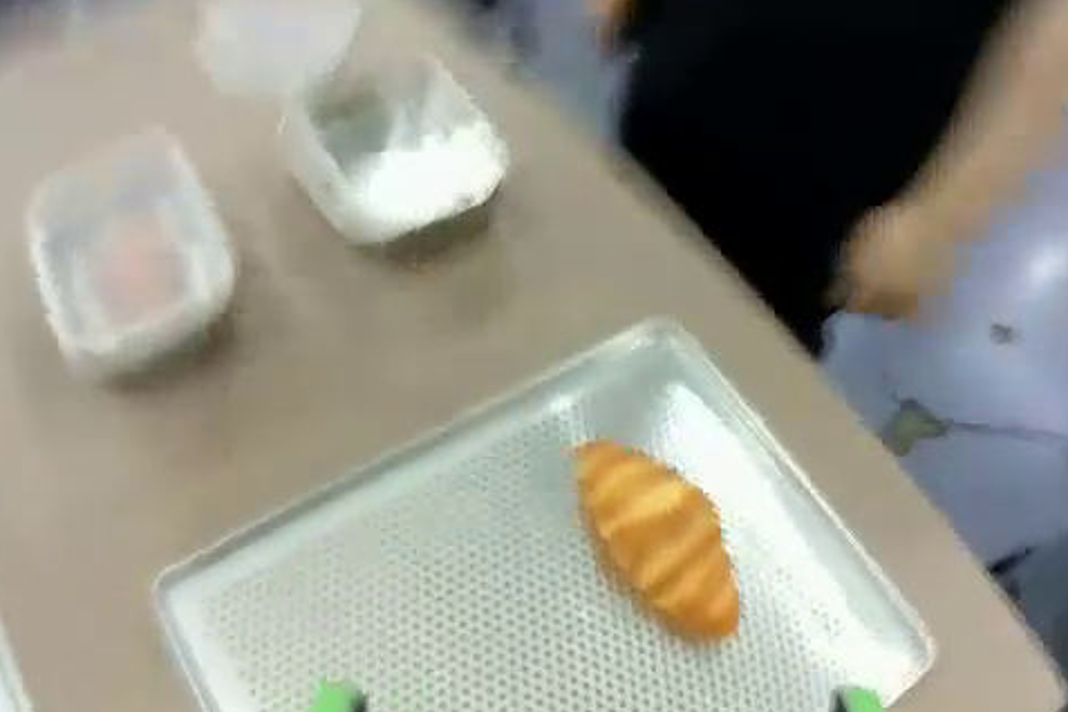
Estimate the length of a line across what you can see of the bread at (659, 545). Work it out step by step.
Real size ≈ 12.1 cm
Endpoints: (633, 448), (684, 638)
Size in the image = sqrt((684 - 633)^2 + (638 - 448)^2) = 197 px
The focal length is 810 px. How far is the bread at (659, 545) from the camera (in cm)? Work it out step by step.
Depth = focal length * real size / size in the image = 810 * 12.1 / 197 = 49.8 cm
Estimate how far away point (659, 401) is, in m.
0.566
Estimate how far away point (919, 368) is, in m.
1.777
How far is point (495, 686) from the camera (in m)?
0.458
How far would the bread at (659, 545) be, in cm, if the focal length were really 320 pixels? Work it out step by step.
Depth = focal length * real size / size in the image = 320 * 12.1 / 197 = 19.7 cm
